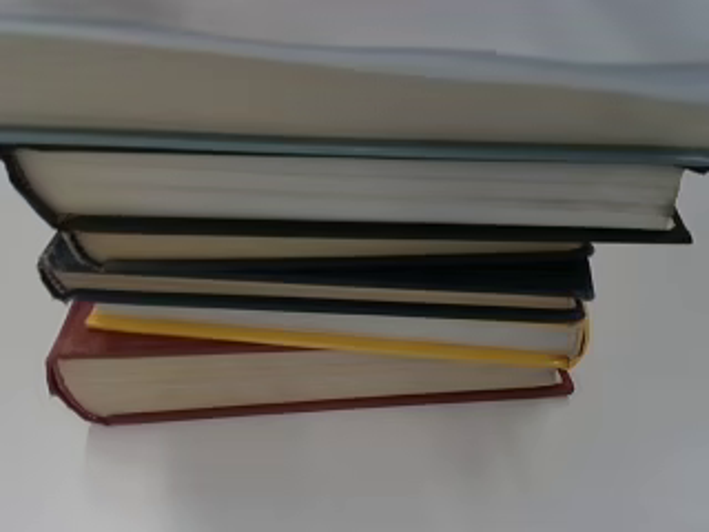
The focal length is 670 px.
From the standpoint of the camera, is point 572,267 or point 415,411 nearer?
point 572,267

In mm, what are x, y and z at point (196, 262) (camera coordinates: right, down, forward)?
(-46, -1, 191)

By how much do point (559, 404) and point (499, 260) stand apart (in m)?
0.086

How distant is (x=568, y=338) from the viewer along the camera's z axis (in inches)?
8.18

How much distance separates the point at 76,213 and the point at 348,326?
84mm

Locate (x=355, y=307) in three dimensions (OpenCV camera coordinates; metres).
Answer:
(-0.001, 0.012, 0.200)

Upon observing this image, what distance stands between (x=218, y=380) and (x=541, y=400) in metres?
0.118

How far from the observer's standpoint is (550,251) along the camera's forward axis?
0.613 feet

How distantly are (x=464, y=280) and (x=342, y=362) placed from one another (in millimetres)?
56

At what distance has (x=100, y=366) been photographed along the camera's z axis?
22.4cm

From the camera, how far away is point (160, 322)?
0.212 metres

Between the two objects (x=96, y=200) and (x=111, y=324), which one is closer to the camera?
(x=96, y=200)

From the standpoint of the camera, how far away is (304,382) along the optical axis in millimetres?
234

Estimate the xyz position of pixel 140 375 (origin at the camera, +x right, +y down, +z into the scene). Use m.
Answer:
(-0.073, 0.037, 0.229)

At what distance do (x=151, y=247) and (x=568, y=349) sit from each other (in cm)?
13.0

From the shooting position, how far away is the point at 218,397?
0.241 m

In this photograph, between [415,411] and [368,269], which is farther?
[415,411]

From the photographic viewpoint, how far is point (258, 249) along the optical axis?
0.185m

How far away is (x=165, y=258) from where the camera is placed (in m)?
0.191

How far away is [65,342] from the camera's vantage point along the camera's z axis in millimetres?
222
